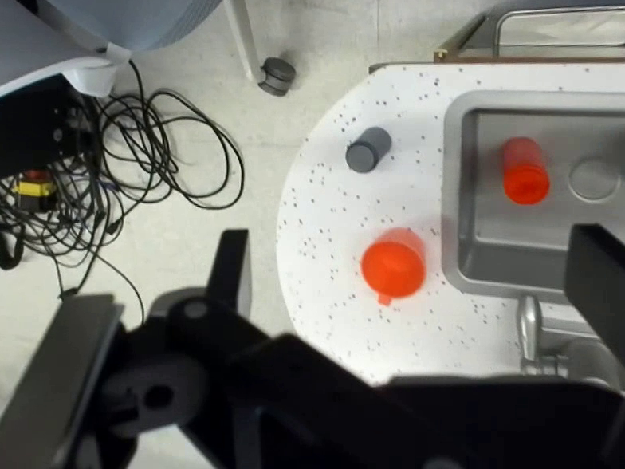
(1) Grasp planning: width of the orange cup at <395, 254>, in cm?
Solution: 5.8 cm
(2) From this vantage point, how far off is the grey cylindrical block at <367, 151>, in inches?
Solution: 18.6 in
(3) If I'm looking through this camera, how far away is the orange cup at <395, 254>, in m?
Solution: 0.487 m
